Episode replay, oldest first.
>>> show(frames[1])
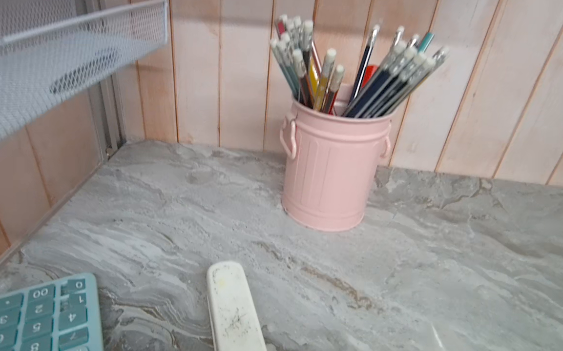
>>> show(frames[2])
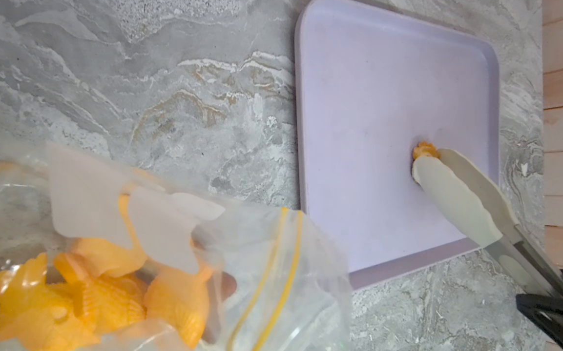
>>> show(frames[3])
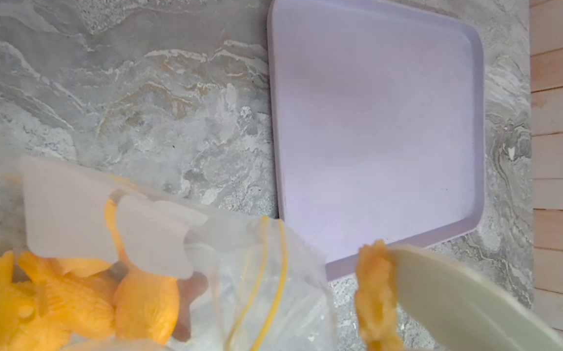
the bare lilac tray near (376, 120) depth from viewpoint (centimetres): 32.2
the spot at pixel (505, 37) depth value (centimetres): 48.6
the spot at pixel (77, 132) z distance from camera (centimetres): 16.9
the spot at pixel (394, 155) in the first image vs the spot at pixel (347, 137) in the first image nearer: spot at pixel (347, 137) in the first image
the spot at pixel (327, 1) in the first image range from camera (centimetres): 40.0
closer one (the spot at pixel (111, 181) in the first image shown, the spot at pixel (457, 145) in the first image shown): spot at pixel (111, 181) in the first image shown
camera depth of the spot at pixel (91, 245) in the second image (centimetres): 14.7
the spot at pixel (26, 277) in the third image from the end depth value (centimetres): 25.0
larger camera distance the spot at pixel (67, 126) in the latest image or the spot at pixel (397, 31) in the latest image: spot at pixel (397, 31) in the latest image
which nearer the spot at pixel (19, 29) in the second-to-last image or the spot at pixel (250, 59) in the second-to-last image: spot at pixel (19, 29) in the second-to-last image
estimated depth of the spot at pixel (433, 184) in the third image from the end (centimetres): 44.6
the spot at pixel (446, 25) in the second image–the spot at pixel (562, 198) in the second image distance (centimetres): 40.6
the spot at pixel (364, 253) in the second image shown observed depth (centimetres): 30.5
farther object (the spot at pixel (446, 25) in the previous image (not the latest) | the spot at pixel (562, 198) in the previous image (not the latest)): spot at pixel (562, 198) in the previous image (not the latest)
